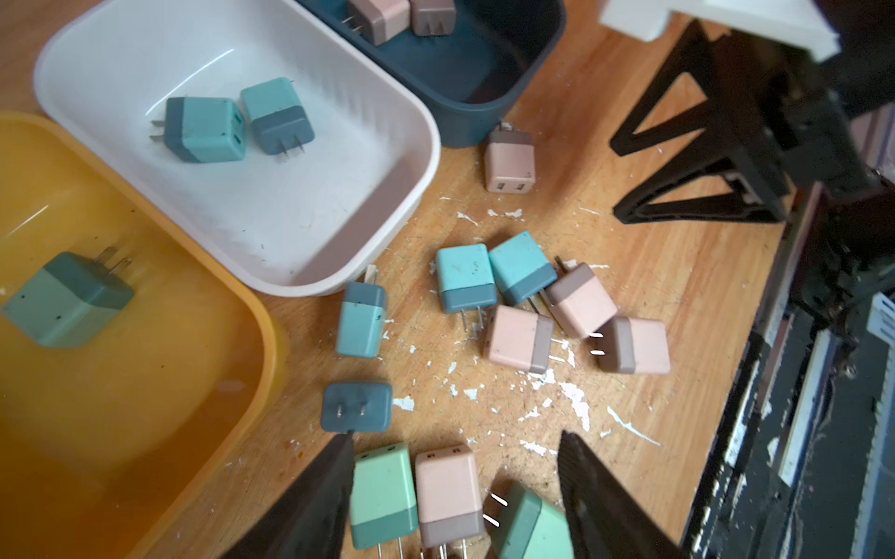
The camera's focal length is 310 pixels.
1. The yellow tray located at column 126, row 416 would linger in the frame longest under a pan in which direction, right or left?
left
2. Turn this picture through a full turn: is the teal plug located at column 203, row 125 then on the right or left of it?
left
